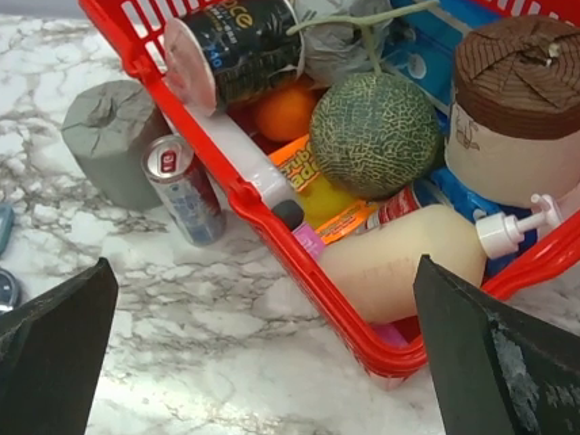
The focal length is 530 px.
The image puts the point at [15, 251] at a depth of 62.8 centimeters.
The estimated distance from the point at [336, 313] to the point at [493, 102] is 19.4 centimeters.
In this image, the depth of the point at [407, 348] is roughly 27.7 centimeters.
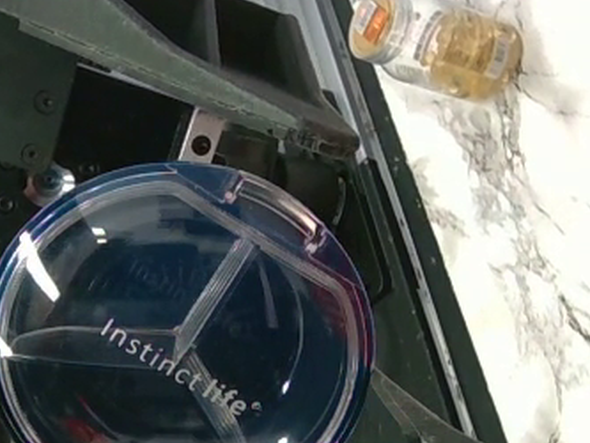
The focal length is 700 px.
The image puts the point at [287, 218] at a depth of 12.4 centimeters.
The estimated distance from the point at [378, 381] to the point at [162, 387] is 4.0 centimeters.
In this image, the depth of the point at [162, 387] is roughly 12.1 centimeters.
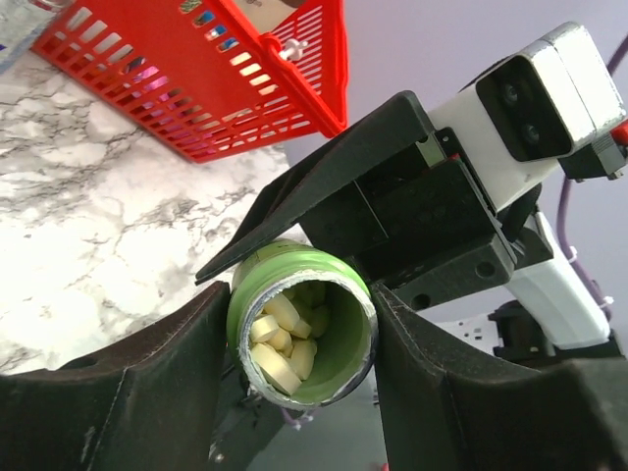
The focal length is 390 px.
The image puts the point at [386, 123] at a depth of 16.5 centimeters.
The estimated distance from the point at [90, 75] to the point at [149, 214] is 17.0 centimeters.
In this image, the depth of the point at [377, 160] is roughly 16.9 centimeters.
